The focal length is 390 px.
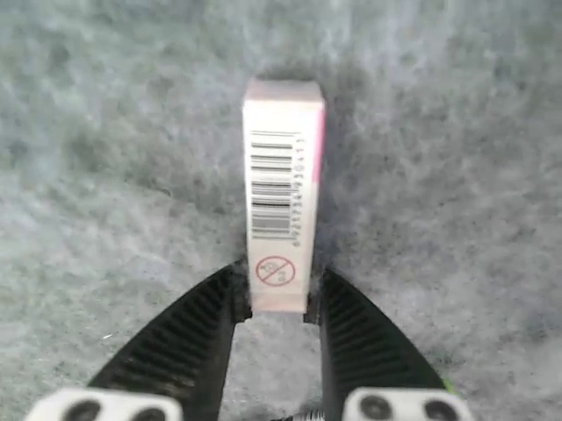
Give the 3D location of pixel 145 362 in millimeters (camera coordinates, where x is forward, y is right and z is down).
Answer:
(87, -32, 33)

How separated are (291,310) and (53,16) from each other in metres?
0.099

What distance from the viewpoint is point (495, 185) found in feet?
0.326

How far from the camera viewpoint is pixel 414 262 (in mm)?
114

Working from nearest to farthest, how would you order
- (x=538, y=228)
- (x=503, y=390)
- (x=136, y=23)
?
1. (x=136, y=23)
2. (x=538, y=228)
3. (x=503, y=390)

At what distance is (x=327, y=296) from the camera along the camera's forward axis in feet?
0.367

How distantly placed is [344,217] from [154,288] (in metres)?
0.066

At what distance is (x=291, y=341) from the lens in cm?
13.5

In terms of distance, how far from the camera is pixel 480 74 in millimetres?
86

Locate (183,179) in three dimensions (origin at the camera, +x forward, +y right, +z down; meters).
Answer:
(0.104, -0.028, -0.008)

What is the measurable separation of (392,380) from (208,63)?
8.0 centimetres

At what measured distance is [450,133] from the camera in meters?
0.093

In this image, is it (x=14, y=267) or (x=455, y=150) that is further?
(x=14, y=267)

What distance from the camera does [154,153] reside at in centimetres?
10.0

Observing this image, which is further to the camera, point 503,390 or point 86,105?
point 503,390

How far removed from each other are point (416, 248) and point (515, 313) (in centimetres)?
4.1

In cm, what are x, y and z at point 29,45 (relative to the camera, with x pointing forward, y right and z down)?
(8.7, -5.7, -3.7)

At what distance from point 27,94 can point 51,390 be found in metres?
0.125

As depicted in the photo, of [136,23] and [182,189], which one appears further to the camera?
[182,189]

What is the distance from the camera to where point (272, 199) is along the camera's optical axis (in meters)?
0.097

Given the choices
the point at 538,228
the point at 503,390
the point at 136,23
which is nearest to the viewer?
the point at 136,23

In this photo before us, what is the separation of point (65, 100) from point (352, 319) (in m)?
0.088

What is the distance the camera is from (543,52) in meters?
0.082
